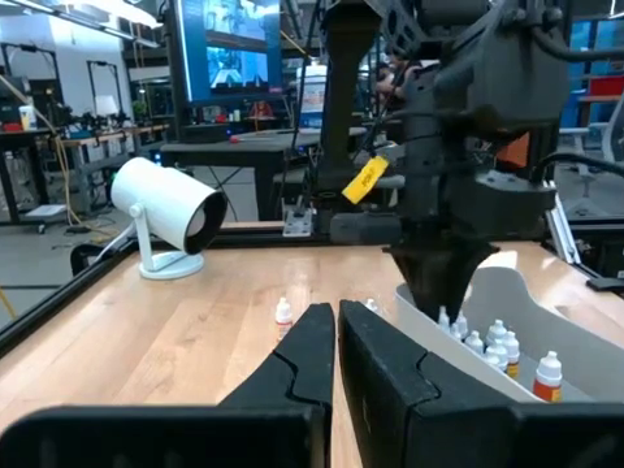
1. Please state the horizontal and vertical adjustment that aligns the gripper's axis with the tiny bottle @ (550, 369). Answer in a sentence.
The gripper should go 172 millimetres to the right and 133 millimetres down.
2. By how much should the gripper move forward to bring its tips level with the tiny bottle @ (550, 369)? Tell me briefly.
Roughly 150 millimetres ahead of the tips.
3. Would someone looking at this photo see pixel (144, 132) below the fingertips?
No.
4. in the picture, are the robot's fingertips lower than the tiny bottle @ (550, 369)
No.
